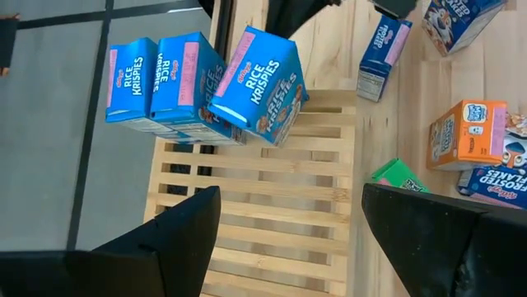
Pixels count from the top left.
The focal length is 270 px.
to avoid bumping into the small green cereal box seen at (394, 174), should the gripper go left or right?
Answer: left
In the picture, is the blue box seen at (191, 64) further left or further right than the small green cereal box seen at (394, 174)?
Answer: left
i need to know: does the blue box seen at (191, 64) go farther from the camera or closer to the camera when it's moved to the small green cereal box seen at (394, 174)?
Answer: farther
To reach the orange box seen at (467, 131), which way would the blue box seen at (191, 64) need to slide across the image, right or left?
Answer: right
Ignoring left and right, is the blue box seen at (191, 64) up or down from the orange box seen at (467, 131) in the picture?
Answer: up
Is 400 mm forward too far, in the sense that the gripper's fingertips would go past the orange box seen at (467, 131)?
Answer: yes
